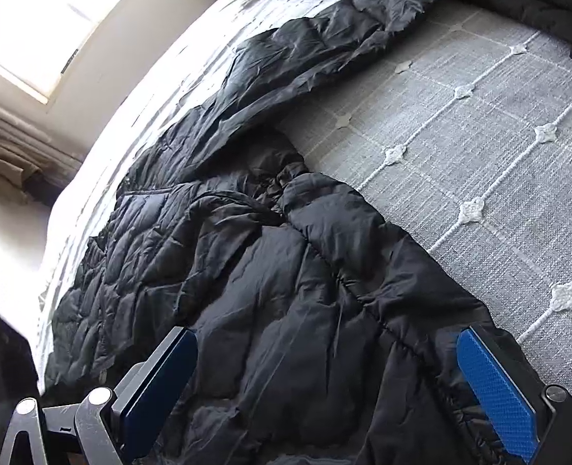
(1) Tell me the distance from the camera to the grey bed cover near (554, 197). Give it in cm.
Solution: The camera is 12.4 centimeters from the grey bed cover near (554, 197).
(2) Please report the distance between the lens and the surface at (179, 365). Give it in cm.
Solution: Roughly 9.9 centimeters.
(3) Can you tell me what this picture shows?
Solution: A black puffer jacket lies spread out on a grey patterned cover, with the two blue-padded jaws of a gripper in the foreground.
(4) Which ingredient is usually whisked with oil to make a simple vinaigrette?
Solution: Vinegar
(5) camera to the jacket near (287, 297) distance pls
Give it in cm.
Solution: 16.3 centimeters.
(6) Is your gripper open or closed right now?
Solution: Your gripper is open, with its two jaws held well apart.
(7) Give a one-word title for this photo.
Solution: Jacket
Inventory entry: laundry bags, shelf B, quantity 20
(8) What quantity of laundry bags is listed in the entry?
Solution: The entry lists 20 laundry bags.
